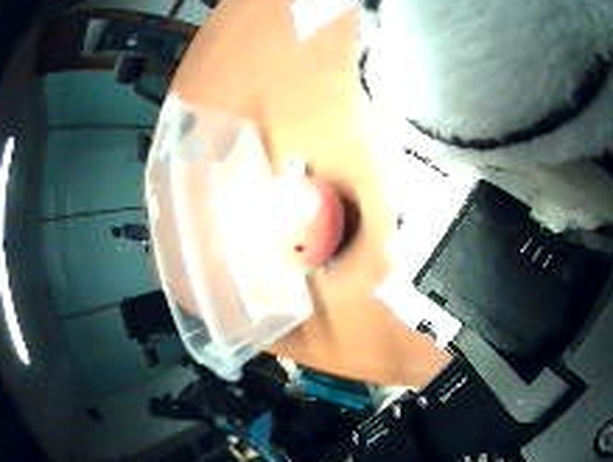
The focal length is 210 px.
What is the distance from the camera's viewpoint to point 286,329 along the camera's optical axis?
0.32m

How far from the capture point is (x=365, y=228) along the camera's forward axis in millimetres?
274

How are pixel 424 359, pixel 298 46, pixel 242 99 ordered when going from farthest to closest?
1. pixel 242 99
2. pixel 298 46
3. pixel 424 359

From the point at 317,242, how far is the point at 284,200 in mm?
59

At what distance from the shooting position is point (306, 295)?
0.36 m

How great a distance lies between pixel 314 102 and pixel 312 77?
5.0cm

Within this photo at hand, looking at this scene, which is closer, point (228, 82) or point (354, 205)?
point (354, 205)

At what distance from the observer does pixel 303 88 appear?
0.32m

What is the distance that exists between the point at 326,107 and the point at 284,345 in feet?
1.59

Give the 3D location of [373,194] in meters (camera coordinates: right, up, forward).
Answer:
(0.085, 0.047, 0.259)

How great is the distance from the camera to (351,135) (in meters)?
0.27

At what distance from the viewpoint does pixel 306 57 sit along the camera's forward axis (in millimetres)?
305

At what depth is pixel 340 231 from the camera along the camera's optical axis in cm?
24.9

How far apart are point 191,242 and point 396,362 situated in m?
0.33

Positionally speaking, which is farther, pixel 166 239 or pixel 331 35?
pixel 166 239

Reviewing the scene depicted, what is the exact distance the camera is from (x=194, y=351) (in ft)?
1.34

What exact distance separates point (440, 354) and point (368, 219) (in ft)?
0.70

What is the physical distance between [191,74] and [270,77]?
684 millimetres

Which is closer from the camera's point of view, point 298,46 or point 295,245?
point 295,245

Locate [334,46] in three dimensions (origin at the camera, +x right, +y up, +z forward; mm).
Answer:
(28, 292, 264)

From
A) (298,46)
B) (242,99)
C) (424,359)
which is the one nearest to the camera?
(424,359)

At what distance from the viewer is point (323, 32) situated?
27.4cm

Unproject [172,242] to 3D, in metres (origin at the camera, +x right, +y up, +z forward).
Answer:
(-0.326, -0.028, 0.481)
